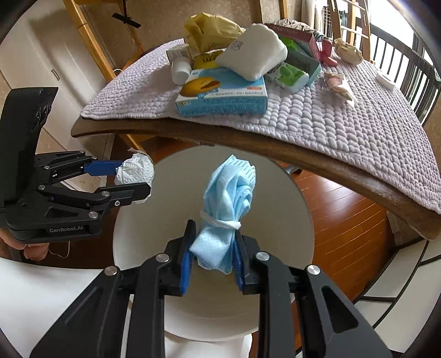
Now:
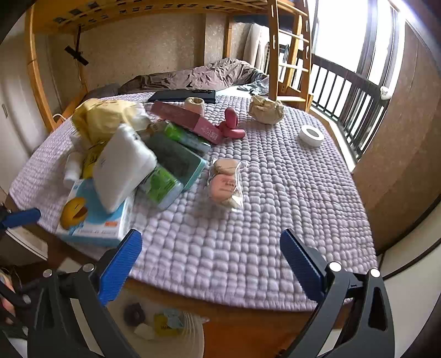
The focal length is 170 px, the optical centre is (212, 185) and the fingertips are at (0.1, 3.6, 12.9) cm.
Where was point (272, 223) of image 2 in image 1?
[376, 121]
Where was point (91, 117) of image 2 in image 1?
[210, 23]
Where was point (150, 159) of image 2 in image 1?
[285, 49]
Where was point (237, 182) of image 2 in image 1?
[346, 87]
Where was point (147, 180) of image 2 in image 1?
[276, 70]
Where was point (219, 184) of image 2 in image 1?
[336, 82]
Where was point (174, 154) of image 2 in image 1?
[293, 58]
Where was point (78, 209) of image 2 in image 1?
[206, 83]
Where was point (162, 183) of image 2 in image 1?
[292, 72]
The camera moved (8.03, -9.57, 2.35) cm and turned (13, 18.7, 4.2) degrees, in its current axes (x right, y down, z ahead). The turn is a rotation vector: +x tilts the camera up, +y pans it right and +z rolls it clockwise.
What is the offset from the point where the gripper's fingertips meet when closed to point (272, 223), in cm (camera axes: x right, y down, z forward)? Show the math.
In image 1: (376, 121)
Lens distortion: too large to triangulate
Estimated depth ≈ 17.1 cm
Right of the camera ≈ 6.4 cm
Down from the camera ≈ 4.1 cm
Offset = (right, down, depth) - fingertips = (6.4, 4.1, 17.1) - (0.1, 3.6, 12.9) = (6.3, 0.5, 4.2) cm
Would closing now pinch that exact spot? no
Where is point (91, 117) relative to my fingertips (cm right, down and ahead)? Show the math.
In image 1: (210, 23)
Lens distortion: too large to triangulate
Estimated depth ≈ 16.3 cm
Right of the camera ≈ -15.4 cm
Down from the camera ≈ -8.7 cm
Offset = (right, down, depth) - fingertips = (-15.4, -8.7, 16.3) - (0.1, 3.6, 12.9) = (-15.5, -12.3, 3.4) cm
Would closing now pinch that exact spot? no
